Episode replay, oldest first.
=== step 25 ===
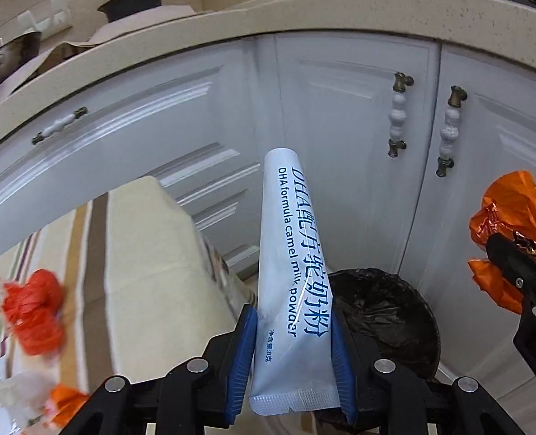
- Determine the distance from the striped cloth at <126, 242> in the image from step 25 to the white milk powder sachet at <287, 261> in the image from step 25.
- About 21.6 cm apart.
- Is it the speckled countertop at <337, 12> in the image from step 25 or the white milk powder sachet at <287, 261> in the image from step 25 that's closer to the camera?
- It's the white milk powder sachet.
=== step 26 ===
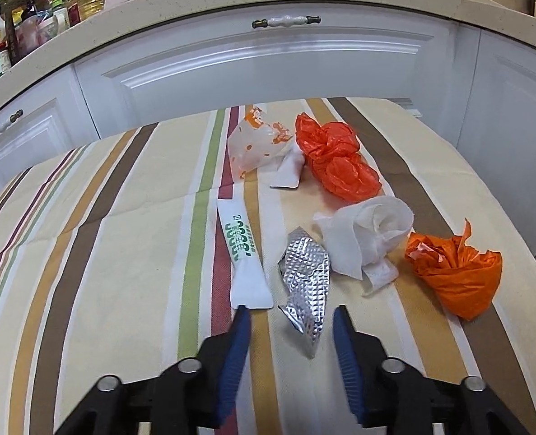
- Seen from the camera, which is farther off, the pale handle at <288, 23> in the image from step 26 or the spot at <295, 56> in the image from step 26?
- The spot at <295, 56> in the image from step 26 is further.
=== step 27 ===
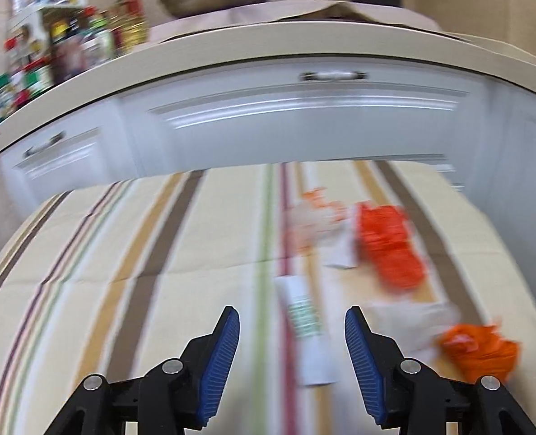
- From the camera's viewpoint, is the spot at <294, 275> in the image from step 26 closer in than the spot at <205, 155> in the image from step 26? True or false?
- True.
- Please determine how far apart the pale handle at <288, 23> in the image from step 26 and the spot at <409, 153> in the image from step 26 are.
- My estimate is 32.2 cm.
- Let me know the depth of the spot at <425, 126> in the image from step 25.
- Estimated at 30.5 cm.
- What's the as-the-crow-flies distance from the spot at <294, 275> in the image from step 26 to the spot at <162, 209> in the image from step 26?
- The distance is about 13.9 cm.
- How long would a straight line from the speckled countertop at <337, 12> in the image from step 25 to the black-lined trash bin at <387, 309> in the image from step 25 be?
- Straight line: 49.6 cm.
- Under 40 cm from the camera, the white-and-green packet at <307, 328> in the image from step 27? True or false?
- True.
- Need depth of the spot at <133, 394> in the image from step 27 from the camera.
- It's about 6.6 cm away.
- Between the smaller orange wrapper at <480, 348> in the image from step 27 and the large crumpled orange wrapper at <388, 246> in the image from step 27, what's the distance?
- ~10.6 cm
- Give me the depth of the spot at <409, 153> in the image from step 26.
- 25.4 cm.
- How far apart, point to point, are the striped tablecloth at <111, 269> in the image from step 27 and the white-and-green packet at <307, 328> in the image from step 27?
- Around 22.5 cm, point to point.
